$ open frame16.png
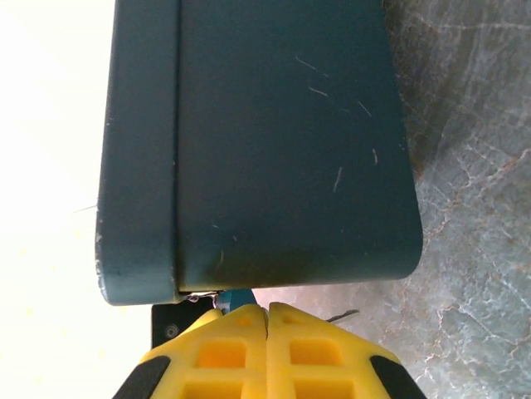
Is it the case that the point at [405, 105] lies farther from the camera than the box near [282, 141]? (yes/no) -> yes
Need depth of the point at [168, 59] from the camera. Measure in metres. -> 0.079m
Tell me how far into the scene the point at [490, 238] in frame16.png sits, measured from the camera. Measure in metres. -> 0.105m
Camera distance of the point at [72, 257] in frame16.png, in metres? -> 0.756m
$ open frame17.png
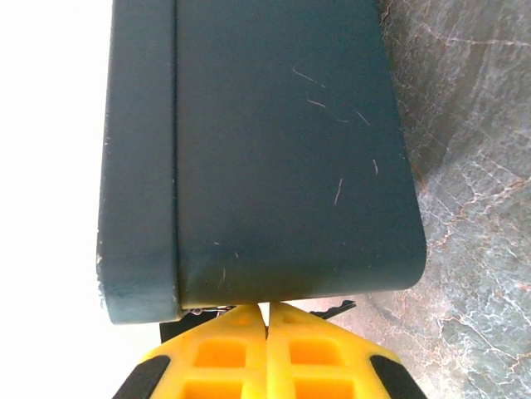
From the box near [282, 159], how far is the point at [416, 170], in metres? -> 0.068m
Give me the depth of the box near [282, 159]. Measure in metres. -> 0.081m
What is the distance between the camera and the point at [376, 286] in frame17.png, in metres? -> 0.084m
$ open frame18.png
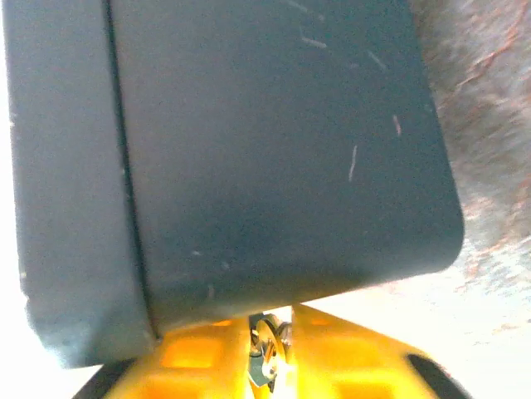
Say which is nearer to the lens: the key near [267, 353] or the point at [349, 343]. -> the point at [349, 343]
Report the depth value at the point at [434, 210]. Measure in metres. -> 0.065m
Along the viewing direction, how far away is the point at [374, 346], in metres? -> 0.068m
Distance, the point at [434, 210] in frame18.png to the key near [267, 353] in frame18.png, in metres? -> 0.064m
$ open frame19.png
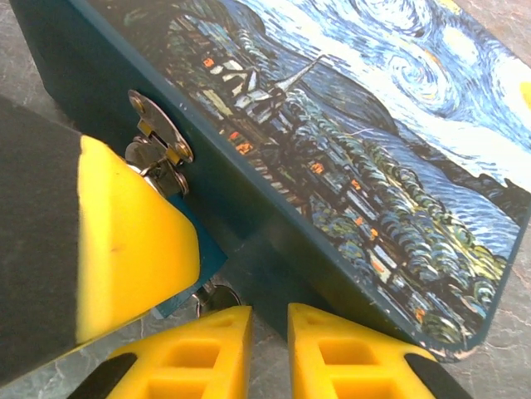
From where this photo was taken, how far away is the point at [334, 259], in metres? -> 0.072m
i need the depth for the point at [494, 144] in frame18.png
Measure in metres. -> 0.081m
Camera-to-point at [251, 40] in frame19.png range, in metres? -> 0.089m
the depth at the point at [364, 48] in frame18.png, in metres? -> 0.070m
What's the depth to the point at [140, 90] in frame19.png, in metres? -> 0.082m
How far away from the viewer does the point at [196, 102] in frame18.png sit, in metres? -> 0.061m
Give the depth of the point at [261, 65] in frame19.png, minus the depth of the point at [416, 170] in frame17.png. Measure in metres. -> -0.037m
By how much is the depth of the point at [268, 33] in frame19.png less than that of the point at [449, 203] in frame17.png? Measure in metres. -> 0.022m
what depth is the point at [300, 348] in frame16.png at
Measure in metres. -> 0.072m
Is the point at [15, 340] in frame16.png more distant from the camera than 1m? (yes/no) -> no
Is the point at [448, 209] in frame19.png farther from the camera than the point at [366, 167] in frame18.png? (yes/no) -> yes
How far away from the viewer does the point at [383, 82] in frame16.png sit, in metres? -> 0.088m
